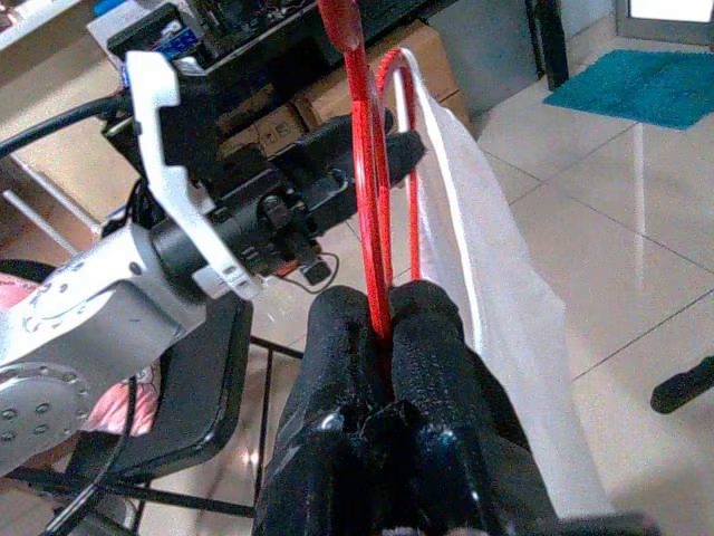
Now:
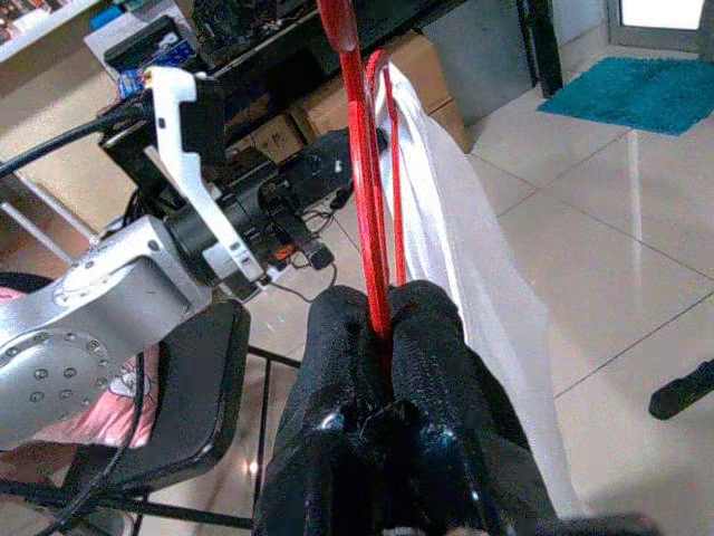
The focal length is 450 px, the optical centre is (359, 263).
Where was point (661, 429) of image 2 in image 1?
[662, 424]
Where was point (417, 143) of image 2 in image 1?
moved
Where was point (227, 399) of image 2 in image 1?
[228, 393]
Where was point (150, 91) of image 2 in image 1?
moved
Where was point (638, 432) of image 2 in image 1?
[640, 426]
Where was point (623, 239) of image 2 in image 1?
[627, 233]
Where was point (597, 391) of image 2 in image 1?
[599, 385]
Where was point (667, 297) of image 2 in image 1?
[671, 292]
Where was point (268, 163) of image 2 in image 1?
moved
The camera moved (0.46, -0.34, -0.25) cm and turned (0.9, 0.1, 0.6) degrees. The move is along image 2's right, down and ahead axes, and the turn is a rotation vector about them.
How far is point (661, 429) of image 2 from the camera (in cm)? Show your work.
Match in image 1: (662, 424)
Lens distortion: small
Without the rotation = (662, 424) rotated by (-0.9, -0.1, -0.6) degrees = (664, 429)
Parallax in x = 664 - 661 = 3 px, too small to triangulate
Depth by eye ~ 82.8 cm
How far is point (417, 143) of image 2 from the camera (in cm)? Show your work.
Match in image 1: it moved, so can't triangulate
Depth by eye ~ 22.1 cm
